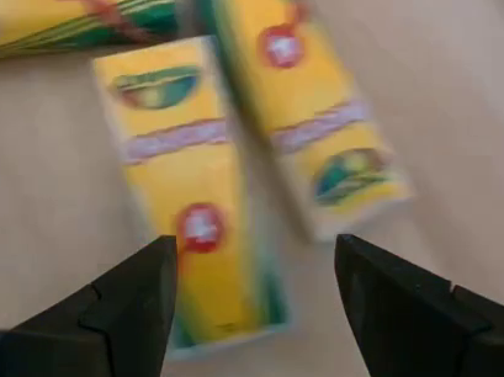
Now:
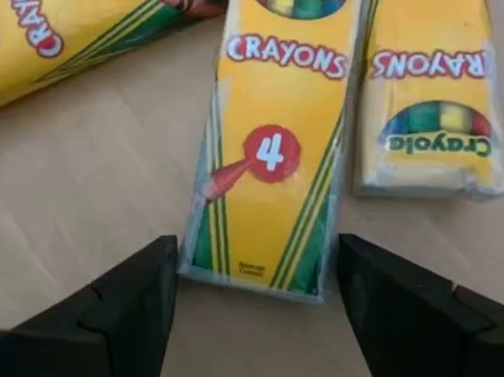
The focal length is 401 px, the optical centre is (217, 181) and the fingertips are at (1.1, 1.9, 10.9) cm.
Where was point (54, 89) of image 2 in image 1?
out of view
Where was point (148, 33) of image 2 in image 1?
[84, 43]
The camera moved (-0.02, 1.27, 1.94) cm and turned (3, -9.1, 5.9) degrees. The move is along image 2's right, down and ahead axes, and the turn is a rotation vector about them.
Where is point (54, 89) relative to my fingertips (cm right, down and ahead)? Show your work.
Same point in image 1: out of view, so can't triangulate
Estimated depth ≈ 12.2 cm
Right of the camera = (x - centre x) × depth / focal length = (54 - 217) × 12.2 / 401 = -5.0 cm
Down from the camera = (y - centre y) × depth / focal length = (89 - 181) × 12.2 / 401 = -2.8 cm
Offset = (right, down, depth) - fingertips = (-5.0, -2.8, 12.2) - (1.1, 1.9, 10.9) = (-6.1, -4.7, 1.3) cm
Between the fingers? no
